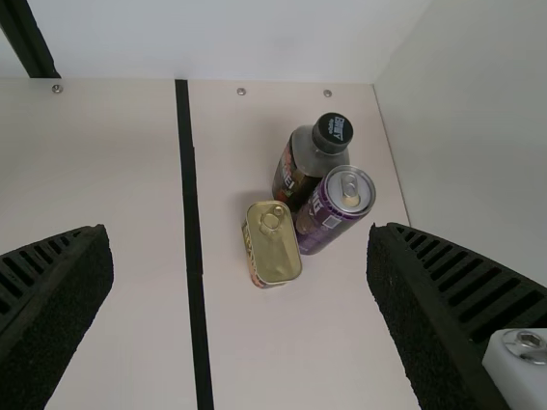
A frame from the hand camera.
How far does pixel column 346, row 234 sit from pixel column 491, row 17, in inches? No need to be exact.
Around 12 inches

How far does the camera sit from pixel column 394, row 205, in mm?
Around 560 millimeters

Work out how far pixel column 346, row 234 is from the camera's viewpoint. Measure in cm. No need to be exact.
Around 53 centimeters

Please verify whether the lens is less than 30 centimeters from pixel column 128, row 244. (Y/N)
N

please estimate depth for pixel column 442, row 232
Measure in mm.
Around 496 millimeters

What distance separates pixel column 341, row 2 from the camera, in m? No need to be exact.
Around 0.48 meters

